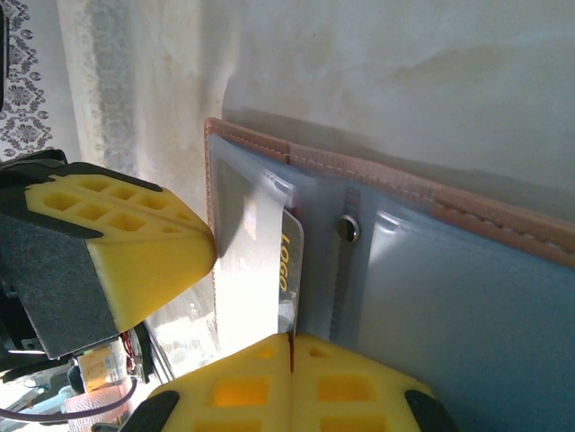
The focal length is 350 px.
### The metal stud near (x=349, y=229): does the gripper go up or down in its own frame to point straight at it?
Up.

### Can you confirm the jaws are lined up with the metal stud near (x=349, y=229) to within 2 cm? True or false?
False.

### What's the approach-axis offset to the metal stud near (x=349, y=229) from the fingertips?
0.5 cm.

